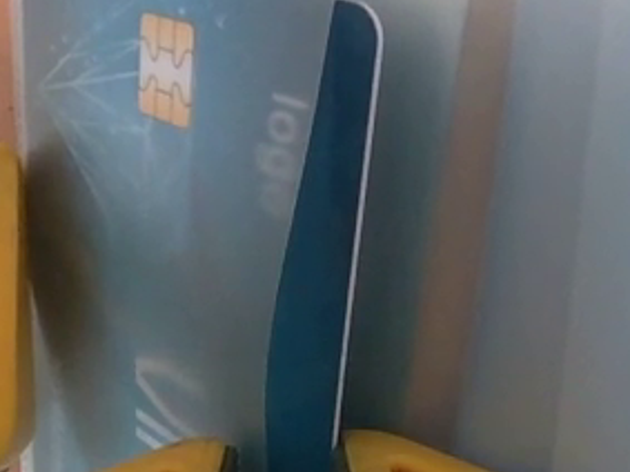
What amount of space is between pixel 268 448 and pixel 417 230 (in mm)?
28

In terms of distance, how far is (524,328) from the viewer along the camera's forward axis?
7.8 cm

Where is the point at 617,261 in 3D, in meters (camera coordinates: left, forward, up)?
(-0.024, 0.071, -0.002)

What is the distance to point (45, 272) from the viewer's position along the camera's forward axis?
4.49 inches

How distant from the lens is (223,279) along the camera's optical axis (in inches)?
3.61

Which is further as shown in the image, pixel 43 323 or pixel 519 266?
pixel 43 323

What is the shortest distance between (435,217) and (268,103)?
1.9cm

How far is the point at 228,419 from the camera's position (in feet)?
0.316

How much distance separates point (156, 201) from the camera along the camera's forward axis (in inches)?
3.75

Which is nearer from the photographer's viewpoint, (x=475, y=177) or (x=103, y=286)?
(x=475, y=177)

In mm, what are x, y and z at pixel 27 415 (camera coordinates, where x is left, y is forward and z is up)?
(32, 98, -20)

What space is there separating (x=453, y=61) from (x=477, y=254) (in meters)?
0.018

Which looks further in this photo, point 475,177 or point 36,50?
point 36,50

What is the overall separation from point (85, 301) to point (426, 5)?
0.057m

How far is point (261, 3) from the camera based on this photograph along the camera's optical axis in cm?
8.0

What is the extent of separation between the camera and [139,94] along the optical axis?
0.304 feet

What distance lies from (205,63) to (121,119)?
0.049 feet

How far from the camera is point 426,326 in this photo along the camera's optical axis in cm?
8.7

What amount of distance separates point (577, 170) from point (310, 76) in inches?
0.97

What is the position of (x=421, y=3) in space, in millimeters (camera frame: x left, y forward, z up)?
(-9, 77, 21)

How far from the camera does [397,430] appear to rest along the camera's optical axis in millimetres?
93
